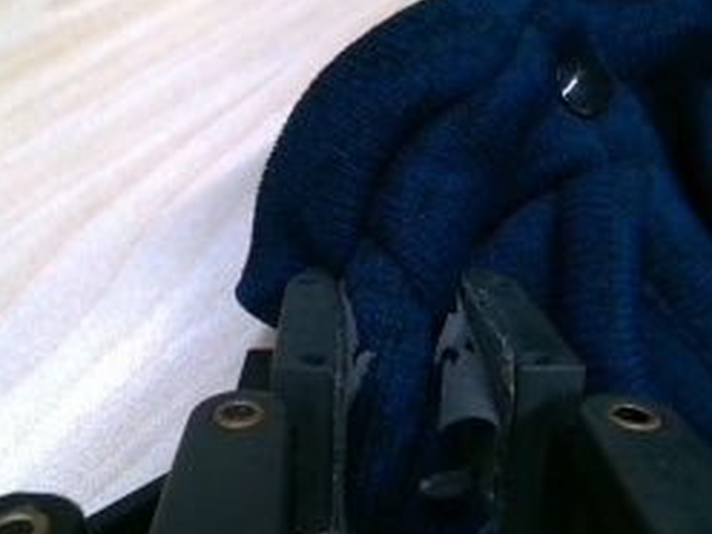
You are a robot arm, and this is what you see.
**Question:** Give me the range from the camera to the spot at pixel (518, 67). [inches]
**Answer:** 4 inches

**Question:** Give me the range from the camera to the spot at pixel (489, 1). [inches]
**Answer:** 4 inches

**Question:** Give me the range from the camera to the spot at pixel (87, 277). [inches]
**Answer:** 5 inches

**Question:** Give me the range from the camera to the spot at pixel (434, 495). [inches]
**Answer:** 3 inches

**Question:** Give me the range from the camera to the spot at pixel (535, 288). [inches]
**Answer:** 4 inches

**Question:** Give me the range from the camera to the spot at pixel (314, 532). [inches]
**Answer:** 3 inches

